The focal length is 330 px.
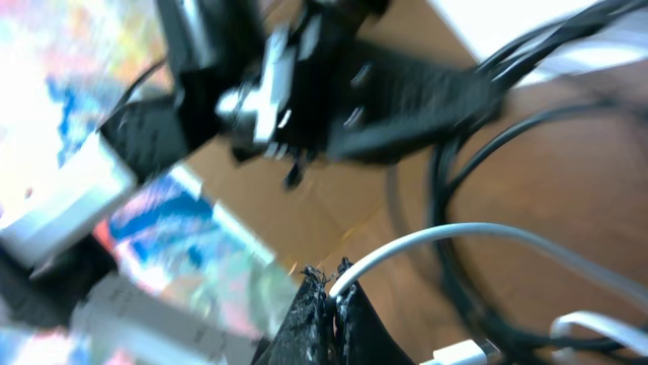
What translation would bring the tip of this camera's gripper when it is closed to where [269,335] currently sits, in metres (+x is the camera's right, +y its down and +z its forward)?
(-0.154, 0.430, 0.894)

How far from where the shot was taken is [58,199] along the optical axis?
272 millimetres

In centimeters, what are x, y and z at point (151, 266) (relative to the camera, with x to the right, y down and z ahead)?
(-47.9, 24.0, 92.3)

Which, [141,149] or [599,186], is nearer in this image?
[141,149]

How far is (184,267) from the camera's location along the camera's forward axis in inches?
36.71

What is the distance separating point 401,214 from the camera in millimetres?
801

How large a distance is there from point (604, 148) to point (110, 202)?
2.012 ft

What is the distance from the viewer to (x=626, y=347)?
10.88 inches

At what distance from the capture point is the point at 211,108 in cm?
23.8

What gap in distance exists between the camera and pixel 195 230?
92.3 cm

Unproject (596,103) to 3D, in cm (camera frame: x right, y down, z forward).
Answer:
(47.2, -13.2, 55.7)

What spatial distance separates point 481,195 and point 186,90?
1.813ft

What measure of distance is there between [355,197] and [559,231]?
0.572 meters

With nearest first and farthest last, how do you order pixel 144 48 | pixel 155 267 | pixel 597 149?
1. pixel 597 149
2. pixel 144 48
3. pixel 155 267

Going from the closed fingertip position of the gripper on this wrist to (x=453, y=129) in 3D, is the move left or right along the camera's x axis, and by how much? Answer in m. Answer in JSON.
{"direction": "right", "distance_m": 0.057}

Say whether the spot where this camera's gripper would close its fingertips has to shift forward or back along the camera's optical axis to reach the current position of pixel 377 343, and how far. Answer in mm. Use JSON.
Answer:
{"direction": "back", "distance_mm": 32}

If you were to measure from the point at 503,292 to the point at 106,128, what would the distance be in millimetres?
457

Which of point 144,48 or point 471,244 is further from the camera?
point 144,48

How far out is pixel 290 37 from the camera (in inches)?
6.31

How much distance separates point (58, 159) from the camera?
2.805ft

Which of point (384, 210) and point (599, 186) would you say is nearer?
point (599, 186)

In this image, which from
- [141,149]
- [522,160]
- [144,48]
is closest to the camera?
[141,149]

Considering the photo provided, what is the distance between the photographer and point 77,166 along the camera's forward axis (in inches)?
10.09

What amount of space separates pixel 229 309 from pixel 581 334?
86.5 cm

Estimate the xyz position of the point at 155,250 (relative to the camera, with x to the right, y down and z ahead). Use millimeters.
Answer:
(-465, 196, 919)

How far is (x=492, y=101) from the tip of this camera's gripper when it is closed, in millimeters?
104

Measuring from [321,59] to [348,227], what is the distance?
82.9 cm
